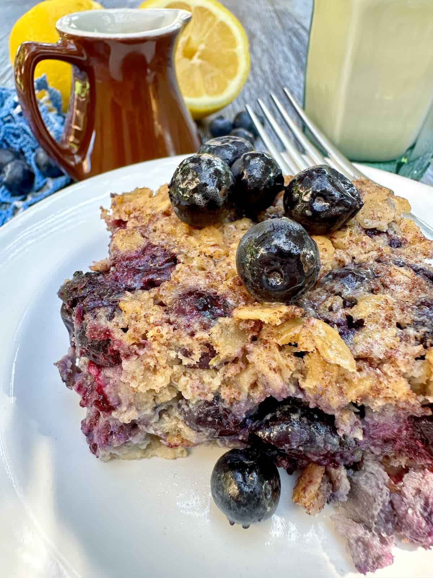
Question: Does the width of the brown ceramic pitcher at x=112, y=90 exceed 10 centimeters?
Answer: no

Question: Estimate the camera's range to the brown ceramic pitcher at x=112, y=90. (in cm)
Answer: around 30.6 centimeters

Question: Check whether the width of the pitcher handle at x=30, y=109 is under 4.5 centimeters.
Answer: yes

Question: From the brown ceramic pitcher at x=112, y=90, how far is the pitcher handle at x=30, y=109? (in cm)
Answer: around 3.9 centimeters

